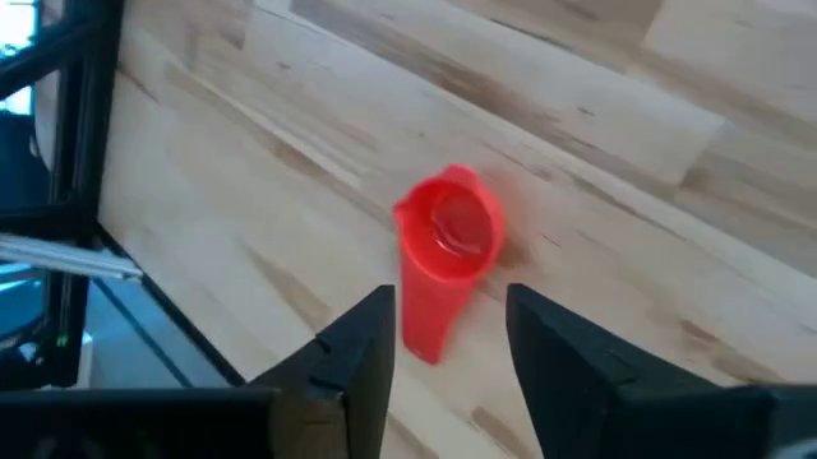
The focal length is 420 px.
**Question:** In the approach direction, what's the distance between the fingertips and the red cup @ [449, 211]?
**Answer:** roughly 14.0 centimetres

